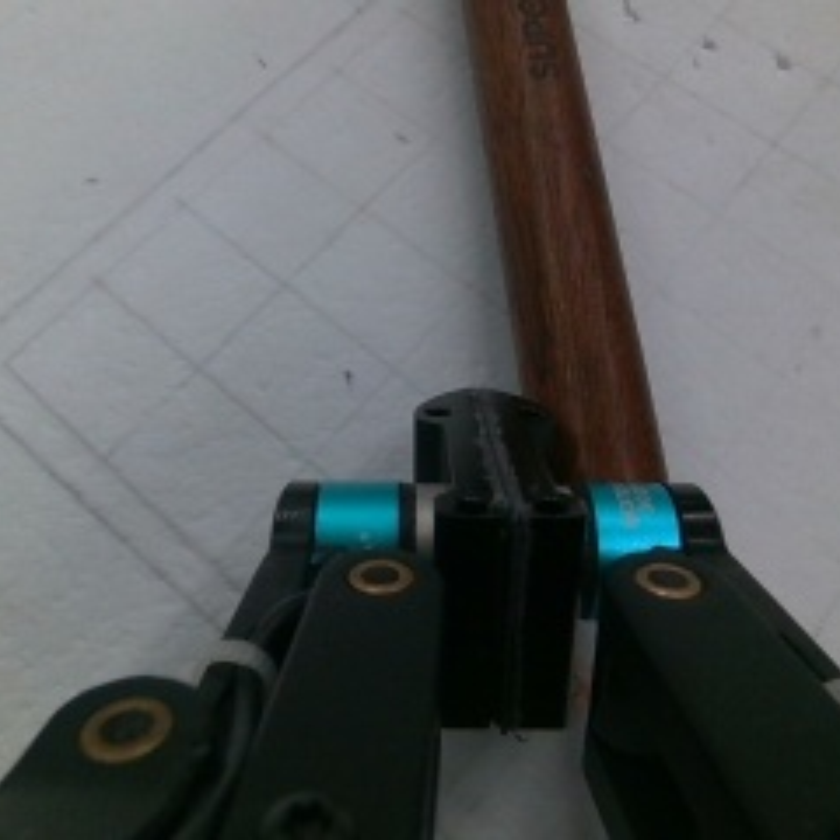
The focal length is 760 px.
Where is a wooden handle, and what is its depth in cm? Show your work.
Location: (579, 362)
Edges: (504, 253), (614, 230)
Size in the image = √((614 - 504)² + (253 - 230)²) = 112 px
Physical size ≈ 1.4 cm
Distance from the camera = focal length × physical size / size in the image = 760 × 1.4 / 112 = 9.5 cm
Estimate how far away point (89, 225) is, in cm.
12.8
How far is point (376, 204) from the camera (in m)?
0.130
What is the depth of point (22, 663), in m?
0.102
